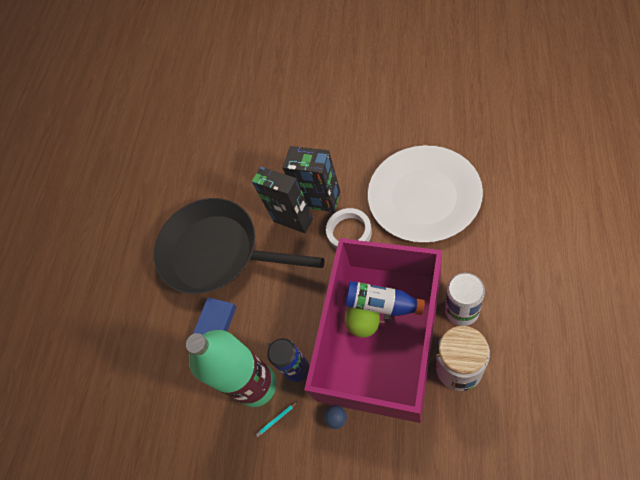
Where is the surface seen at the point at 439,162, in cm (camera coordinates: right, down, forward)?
(27.4, -17.7, 120.0)

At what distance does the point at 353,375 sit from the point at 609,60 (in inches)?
37.91

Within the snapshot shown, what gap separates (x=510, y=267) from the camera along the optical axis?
1071 millimetres

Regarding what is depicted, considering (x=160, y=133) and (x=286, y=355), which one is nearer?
(x=286, y=355)

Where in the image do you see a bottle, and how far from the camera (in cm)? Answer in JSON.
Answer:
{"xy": [382, 300], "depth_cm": 97.4}

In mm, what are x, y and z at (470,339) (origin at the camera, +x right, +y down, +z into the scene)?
(252, 167, 878)

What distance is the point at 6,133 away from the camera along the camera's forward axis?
1522 millimetres

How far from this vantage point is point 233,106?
140.8 cm

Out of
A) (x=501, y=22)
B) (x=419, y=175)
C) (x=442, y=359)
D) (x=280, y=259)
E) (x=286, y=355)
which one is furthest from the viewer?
(x=501, y=22)

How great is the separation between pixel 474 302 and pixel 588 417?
284 mm

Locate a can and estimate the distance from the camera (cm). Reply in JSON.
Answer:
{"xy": [464, 298], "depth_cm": 93.5}

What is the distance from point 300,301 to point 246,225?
226mm

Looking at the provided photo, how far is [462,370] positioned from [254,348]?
0.439 m

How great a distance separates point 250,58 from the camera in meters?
1.477

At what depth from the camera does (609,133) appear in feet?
3.828

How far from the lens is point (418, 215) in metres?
1.158

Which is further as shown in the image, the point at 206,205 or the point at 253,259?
the point at 206,205

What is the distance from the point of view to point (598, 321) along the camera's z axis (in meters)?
0.994

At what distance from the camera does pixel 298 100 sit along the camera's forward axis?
1376mm
